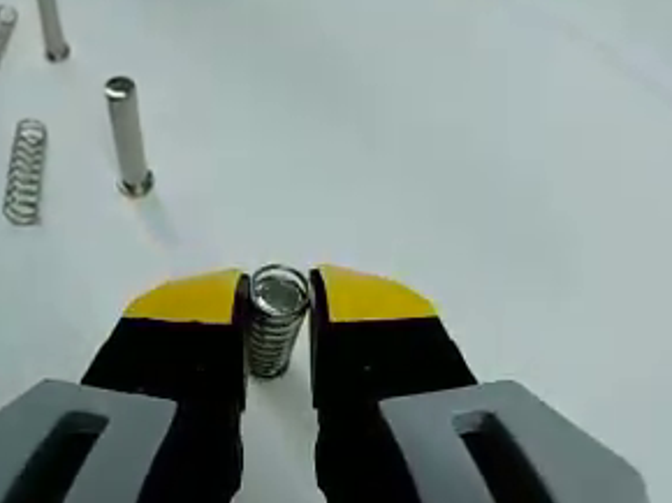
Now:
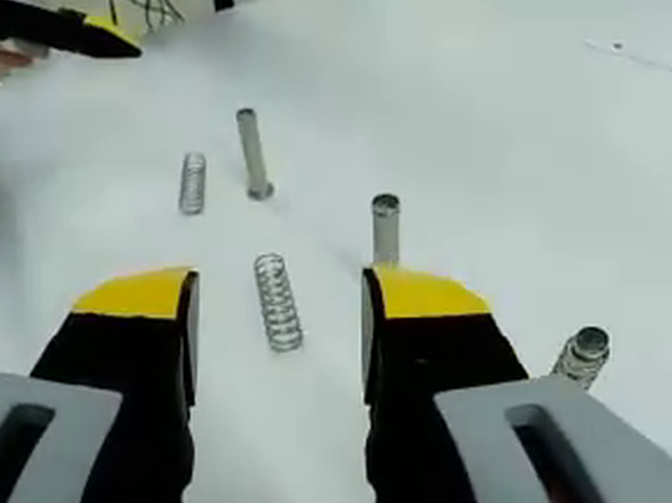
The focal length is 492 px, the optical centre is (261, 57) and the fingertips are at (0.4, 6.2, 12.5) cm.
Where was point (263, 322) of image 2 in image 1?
[7, 190]
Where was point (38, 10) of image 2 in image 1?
out of view
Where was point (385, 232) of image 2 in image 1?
[123, 119]
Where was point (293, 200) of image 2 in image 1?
[84, 67]
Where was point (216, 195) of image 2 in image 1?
[16, 52]
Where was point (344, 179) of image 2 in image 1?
[134, 58]
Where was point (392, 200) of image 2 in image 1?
[127, 84]
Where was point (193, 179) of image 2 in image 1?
out of view
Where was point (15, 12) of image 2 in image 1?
out of view
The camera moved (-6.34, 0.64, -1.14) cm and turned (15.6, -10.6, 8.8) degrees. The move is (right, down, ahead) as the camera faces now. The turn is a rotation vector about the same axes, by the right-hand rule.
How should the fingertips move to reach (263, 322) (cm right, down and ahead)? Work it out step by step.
Match in image 1: (7, 190)
Lens distortion: too large to triangulate
Estimated depth ≈ 20.5 cm
Right of the camera ≈ 0.1 cm
Down from the camera ≈ 12.3 cm
From the fingertips = (right, down, depth) - fingertips = (0.1, 12.3, 20.5) - (0.4, 6.2, 12.5) = (-0.3, 6.1, 8.0) cm
Between the fingers? no
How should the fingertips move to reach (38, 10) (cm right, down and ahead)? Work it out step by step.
Match in image 1: out of view, so can't triangulate
Estimated depth ≈ 30.5 cm
Right of the camera ≈ -15.0 cm
Down from the camera ≈ -3.2 cm
From the fingertips = (right, down, depth) - fingertips = (-15.0, -3.2, 30.5) - (0.4, 6.2, 12.5) = (-15.4, -9.4, 18.0) cm
Between the fingers? no
